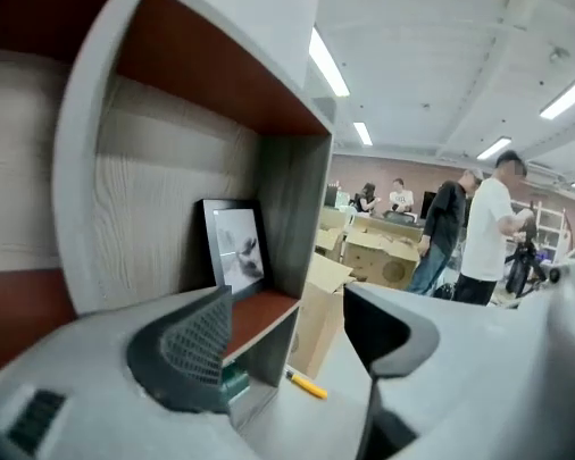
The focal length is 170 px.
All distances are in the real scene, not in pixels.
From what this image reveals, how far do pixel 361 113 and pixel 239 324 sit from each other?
3806 mm

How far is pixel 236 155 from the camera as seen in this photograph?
0.249 meters

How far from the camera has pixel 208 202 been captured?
0.225 meters

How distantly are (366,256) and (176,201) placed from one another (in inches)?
78.27

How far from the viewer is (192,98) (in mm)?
150

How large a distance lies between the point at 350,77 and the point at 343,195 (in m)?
1.983

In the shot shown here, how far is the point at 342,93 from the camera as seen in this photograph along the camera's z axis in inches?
65.77

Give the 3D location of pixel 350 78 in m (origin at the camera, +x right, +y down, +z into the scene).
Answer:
(0.928, -2.179, 1.825)

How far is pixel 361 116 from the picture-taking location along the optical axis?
286.1cm

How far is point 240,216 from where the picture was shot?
27.3cm

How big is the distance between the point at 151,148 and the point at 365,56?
99.57 inches

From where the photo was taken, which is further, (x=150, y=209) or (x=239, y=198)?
(x=239, y=198)

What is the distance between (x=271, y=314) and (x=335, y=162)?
16.735 feet

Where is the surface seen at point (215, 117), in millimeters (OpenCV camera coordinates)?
(-102, -152, 195)

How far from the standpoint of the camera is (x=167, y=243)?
202 millimetres

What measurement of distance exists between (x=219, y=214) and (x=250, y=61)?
0.642 ft

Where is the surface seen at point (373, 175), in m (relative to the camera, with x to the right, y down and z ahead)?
(2.375, -1.458, 4.241)

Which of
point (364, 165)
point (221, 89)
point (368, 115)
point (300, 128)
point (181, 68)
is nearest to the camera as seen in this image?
point (181, 68)

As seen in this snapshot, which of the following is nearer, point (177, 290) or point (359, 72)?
point (177, 290)

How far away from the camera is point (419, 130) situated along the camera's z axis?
2690 millimetres

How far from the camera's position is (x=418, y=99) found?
1780mm

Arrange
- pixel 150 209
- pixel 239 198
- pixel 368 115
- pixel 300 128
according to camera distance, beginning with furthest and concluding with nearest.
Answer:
pixel 368 115 → pixel 239 198 → pixel 300 128 → pixel 150 209

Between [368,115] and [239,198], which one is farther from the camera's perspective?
[368,115]
